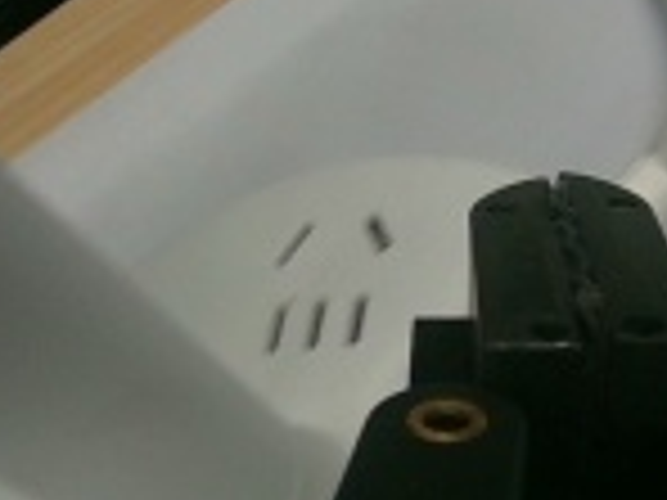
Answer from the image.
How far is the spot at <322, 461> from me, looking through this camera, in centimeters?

10.7 centimeters.

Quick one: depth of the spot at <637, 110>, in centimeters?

17.1 centimeters.

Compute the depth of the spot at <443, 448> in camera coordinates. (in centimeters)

6.8 centimeters.

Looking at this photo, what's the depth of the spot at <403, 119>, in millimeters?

199 millimeters.

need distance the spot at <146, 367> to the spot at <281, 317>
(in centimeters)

5.0 centimeters.

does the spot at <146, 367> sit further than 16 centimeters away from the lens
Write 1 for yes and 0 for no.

0

